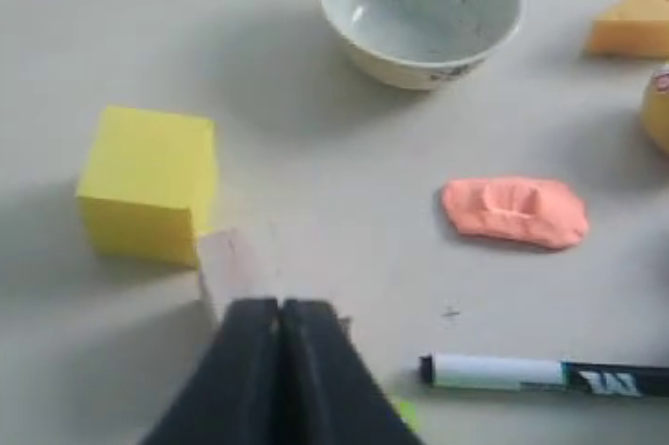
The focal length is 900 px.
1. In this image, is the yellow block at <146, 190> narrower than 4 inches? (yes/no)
Yes.
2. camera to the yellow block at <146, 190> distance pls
It's about 18.0 inches away.
